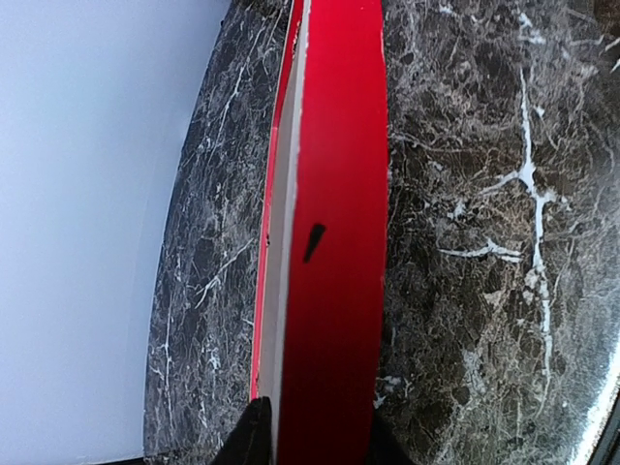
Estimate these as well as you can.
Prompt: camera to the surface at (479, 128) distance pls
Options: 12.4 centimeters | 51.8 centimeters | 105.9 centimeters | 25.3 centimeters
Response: 25.3 centimeters

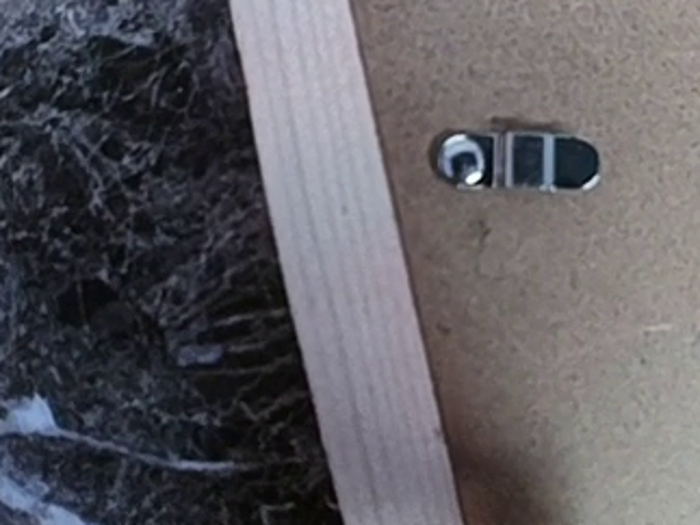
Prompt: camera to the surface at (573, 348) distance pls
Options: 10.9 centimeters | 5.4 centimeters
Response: 10.9 centimeters

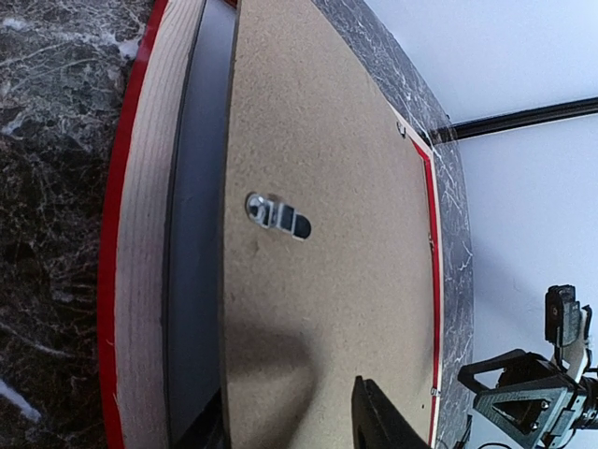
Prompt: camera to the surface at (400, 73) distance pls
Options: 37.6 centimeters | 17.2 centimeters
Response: 37.6 centimeters

